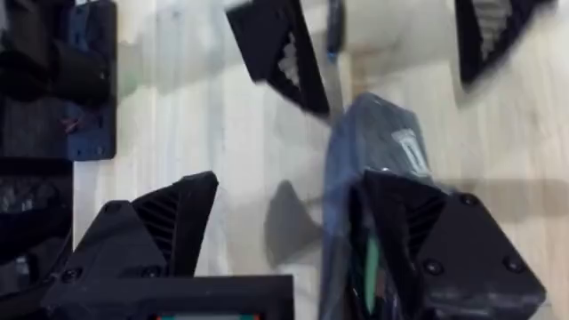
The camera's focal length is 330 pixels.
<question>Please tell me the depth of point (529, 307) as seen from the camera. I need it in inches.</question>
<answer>3.7</answer>
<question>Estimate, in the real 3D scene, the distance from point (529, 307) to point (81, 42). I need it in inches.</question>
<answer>19.3</answer>
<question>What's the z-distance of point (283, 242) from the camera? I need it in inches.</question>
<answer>12.7</answer>
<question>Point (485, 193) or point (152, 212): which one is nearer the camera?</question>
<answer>point (152, 212)</answer>
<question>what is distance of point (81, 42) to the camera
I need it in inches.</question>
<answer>16.0</answer>
